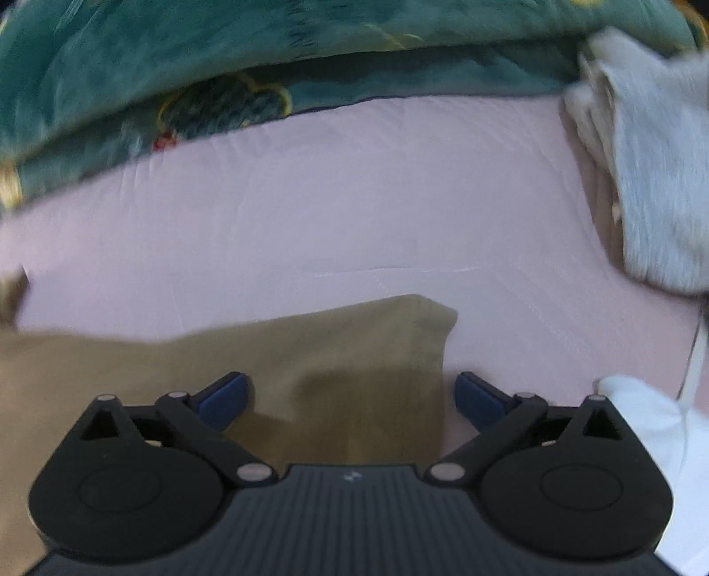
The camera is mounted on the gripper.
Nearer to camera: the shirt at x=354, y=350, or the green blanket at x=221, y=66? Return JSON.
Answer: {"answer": "shirt"}
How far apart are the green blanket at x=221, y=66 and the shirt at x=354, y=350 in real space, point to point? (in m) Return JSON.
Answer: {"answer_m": 0.314}
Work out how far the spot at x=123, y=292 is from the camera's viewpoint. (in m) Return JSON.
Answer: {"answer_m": 0.204}
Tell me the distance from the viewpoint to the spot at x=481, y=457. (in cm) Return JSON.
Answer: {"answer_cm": 6.0}
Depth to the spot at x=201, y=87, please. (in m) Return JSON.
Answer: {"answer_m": 0.290}
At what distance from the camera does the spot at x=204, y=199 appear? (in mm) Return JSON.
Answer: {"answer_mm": 253}
